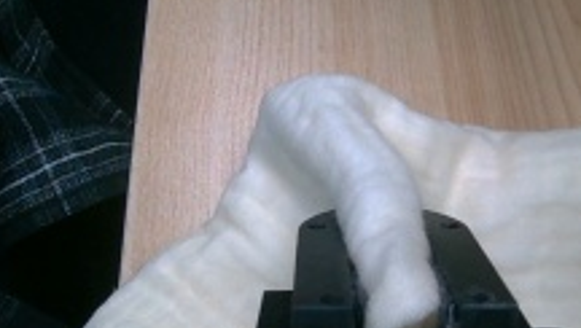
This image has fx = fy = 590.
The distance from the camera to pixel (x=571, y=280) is eleven centimetres.
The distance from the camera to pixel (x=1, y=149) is twenty-one centimetres.
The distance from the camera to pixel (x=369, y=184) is nine centimetres.
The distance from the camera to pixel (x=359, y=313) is eight centimetres.
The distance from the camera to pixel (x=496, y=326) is seven centimetres.
